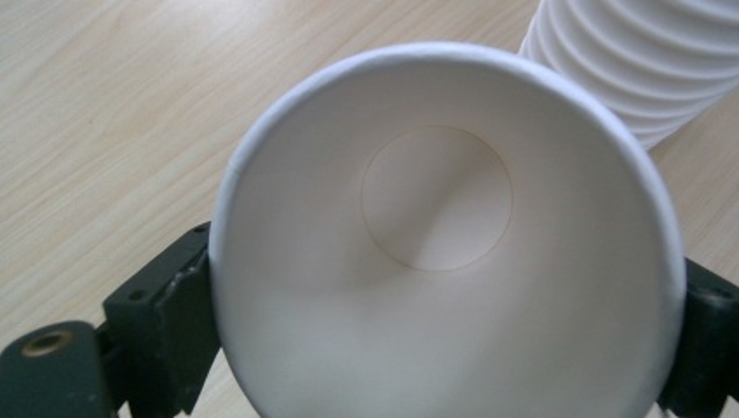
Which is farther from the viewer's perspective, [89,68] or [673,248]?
[89,68]

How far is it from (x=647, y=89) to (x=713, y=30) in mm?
28

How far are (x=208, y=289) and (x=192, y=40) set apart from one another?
0.731ft

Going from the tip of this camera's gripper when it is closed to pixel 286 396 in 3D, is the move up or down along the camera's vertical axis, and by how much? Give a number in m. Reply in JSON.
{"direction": "down", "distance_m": 0.033}

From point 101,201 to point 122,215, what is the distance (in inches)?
0.62

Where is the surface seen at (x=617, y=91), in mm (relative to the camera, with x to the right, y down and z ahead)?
(99, -47, 150)

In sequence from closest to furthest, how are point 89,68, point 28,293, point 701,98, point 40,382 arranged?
point 40,382 → point 701,98 → point 28,293 → point 89,68

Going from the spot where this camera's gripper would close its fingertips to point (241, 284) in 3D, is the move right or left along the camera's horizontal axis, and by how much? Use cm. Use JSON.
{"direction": "left", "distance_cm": 3.7}

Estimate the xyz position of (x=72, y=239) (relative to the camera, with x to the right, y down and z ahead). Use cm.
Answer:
(-15.7, 1.6, 19.8)

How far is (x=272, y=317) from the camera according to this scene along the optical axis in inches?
3.44

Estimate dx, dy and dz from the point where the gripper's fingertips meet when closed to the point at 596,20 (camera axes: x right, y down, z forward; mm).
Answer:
(72, -76, 22)

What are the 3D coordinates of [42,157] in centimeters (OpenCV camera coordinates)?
(-18.7, -3.0, 21.4)

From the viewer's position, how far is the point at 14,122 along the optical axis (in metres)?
0.222

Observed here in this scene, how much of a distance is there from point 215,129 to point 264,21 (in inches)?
3.30

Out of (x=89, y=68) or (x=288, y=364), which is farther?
(x=89, y=68)

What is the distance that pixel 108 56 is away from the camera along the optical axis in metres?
0.237

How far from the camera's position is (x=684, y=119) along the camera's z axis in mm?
166

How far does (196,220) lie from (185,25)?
0.453ft

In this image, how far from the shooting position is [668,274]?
0.065m

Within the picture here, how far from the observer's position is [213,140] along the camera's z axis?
0.216 metres

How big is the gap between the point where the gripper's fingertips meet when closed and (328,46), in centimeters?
17.0

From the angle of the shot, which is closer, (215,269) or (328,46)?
(215,269)

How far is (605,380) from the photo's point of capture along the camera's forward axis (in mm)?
74

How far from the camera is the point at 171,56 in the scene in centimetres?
23.7

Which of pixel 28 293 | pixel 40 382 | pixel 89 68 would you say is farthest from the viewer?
pixel 89 68

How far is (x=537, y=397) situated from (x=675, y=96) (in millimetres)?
134

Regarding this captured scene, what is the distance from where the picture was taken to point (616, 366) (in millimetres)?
73
